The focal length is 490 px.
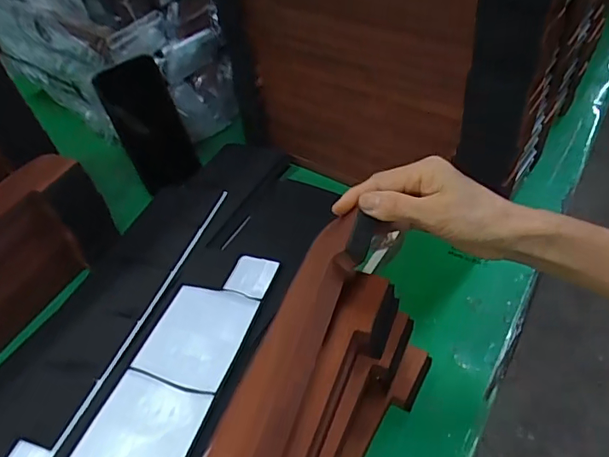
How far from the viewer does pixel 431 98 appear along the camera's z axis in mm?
458

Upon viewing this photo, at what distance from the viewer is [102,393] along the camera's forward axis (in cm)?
42.0

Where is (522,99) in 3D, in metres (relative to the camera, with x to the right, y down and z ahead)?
(0.178, -0.106, 0.398)

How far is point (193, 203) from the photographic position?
23.12 inches

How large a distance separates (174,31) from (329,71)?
0.228m

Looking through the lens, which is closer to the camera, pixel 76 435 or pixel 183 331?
pixel 76 435

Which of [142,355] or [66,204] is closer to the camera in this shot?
[142,355]

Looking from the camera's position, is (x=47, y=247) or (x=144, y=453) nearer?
(x=144, y=453)

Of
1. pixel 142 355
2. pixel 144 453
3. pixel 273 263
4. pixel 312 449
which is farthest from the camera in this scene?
pixel 273 263

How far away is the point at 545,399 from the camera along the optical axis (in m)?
1.029

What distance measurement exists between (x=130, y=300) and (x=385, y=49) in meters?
0.351

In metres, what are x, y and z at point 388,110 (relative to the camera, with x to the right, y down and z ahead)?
(0.086, -0.122, 0.501)

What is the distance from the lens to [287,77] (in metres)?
0.564

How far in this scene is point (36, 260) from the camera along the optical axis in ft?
1.656

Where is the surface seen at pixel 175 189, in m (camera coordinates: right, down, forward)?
(-0.164, -0.049, 0.619)

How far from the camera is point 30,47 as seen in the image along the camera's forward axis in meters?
0.686

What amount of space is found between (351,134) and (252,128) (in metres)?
0.146

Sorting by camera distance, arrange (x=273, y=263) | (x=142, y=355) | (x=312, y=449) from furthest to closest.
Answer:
1. (x=273, y=263)
2. (x=142, y=355)
3. (x=312, y=449)

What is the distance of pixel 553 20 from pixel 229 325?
1.197ft

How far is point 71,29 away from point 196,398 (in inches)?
17.99

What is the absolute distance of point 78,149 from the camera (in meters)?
0.732

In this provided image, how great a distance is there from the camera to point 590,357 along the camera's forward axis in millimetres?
1050

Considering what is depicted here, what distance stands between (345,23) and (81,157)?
455 millimetres
